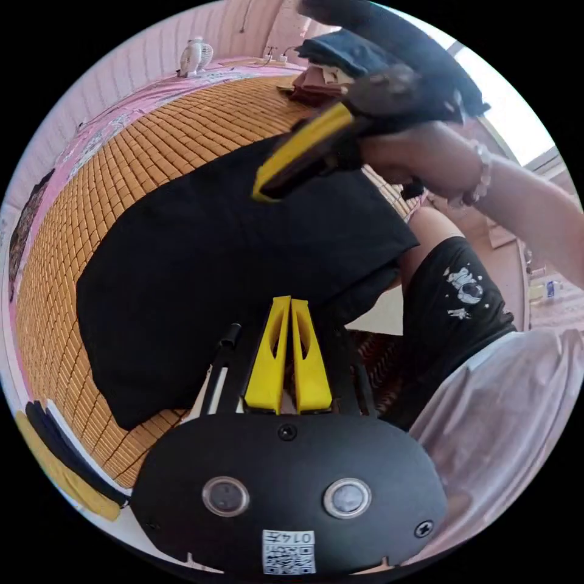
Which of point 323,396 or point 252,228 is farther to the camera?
point 252,228

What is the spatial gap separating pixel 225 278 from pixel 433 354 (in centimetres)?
29.9

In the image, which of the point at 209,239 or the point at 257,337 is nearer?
the point at 257,337

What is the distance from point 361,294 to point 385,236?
95 mm

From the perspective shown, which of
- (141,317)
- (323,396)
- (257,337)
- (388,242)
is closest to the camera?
(323,396)

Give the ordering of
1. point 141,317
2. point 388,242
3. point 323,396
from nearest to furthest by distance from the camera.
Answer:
1. point 323,396
2. point 141,317
3. point 388,242

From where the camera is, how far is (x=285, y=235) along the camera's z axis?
20.2cm

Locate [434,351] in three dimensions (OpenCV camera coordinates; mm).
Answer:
(205, 81, 196)

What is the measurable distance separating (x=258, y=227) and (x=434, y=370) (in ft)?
0.976

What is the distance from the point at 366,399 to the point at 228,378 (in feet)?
0.195

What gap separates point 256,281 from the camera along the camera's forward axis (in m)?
0.187

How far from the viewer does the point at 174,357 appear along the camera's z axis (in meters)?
0.146

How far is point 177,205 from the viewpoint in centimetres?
17.8

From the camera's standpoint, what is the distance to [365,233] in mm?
216

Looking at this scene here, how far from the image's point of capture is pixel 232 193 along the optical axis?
198 mm

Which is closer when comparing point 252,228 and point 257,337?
point 257,337

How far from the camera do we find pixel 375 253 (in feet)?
0.689

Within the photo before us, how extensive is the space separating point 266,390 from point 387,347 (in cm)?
36.9

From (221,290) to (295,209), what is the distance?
138mm

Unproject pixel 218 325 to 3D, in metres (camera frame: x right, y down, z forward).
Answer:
(-0.081, 0.030, 0.170)

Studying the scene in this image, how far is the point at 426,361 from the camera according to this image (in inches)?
7.89

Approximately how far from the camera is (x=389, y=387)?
0.263 metres

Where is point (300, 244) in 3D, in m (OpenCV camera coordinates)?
(0.006, -0.063, 0.203)
